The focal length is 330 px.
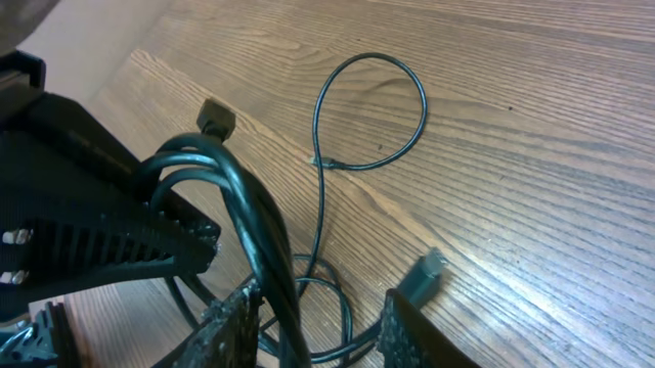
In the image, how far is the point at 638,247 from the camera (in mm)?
209

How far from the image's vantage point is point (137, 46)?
72.2 cm

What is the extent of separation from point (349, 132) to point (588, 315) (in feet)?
0.804

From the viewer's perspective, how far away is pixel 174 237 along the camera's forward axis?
123 millimetres

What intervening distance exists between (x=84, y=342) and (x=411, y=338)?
1.623 ft

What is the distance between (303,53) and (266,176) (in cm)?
18.1

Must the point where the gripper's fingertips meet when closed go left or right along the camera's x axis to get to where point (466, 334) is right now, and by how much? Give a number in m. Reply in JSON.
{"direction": "right", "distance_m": 0.100}

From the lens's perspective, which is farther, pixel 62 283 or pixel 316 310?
pixel 316 310

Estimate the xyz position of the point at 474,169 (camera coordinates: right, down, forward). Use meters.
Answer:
(0.125, -0.011, 0.278)

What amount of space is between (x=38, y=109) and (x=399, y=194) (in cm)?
25.2

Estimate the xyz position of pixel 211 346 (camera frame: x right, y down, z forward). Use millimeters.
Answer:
(-21, 30, 61)

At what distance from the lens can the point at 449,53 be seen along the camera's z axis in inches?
13.25

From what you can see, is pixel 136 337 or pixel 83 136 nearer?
pixel 83 136

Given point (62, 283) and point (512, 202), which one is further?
point (512, 202)

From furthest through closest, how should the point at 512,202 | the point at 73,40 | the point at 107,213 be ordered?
the point at 73,40 → the point at 512,202 → the point at 107,213

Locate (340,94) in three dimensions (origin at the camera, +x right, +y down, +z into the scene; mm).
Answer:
(18, -101, 382)

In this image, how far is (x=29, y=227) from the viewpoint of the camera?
0.102m

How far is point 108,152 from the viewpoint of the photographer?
11.9 cm

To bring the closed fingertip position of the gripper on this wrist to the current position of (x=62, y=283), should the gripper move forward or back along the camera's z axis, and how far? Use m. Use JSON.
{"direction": "forward", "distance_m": 0.022}

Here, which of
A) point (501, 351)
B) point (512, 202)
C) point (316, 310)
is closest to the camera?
point (501, 351)

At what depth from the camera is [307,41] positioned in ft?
1.486

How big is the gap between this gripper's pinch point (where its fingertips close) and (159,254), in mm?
72

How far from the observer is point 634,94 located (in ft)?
0.807

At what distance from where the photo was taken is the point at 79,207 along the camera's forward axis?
101 mm

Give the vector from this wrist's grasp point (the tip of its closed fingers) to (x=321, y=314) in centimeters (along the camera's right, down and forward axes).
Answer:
(-0.2, 7.9, 19.2)

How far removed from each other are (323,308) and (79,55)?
73.9 centimetres

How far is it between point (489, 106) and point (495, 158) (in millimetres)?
52
